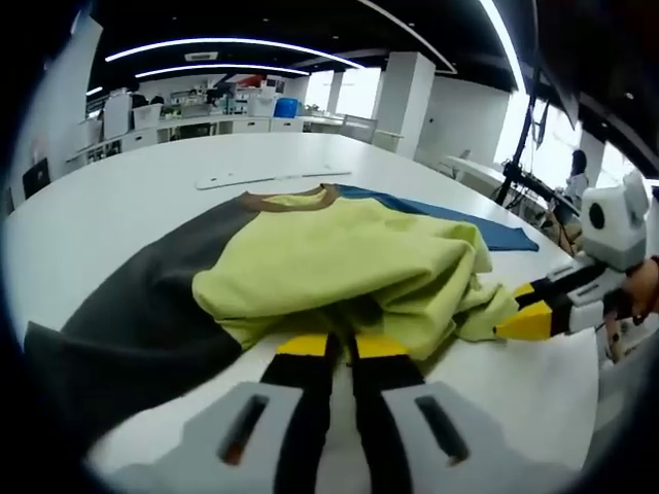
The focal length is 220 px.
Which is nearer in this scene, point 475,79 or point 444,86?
point 475,79

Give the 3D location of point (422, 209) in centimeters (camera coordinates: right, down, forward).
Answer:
(13.7, -5.2, 33.5)

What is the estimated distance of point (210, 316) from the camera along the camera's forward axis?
0.360ft

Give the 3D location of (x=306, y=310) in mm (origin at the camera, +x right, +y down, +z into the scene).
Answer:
(-21, 45, 134)

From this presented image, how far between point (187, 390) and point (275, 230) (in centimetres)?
16.0

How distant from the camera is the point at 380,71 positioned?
14.400 feet

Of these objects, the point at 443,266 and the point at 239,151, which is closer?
the point at 443,266

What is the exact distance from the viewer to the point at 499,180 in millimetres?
1569

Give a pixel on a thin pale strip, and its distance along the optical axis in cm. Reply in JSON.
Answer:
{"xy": [274, 179], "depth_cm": 33.7}

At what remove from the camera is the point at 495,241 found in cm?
29.6

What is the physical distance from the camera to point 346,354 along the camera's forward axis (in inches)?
4.31

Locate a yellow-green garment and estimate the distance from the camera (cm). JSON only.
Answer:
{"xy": [340, 262], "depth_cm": 12.1}

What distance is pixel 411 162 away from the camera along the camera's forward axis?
75.1cm

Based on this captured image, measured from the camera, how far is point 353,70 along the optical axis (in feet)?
16.25

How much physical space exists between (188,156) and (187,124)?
176.7 centimetres

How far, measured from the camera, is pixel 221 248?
16.7 centimetres

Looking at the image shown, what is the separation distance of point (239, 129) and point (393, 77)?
3637 millimetres

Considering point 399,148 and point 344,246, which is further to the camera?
point 399,148

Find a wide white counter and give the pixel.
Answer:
(124,195)

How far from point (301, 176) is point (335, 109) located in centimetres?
680.0
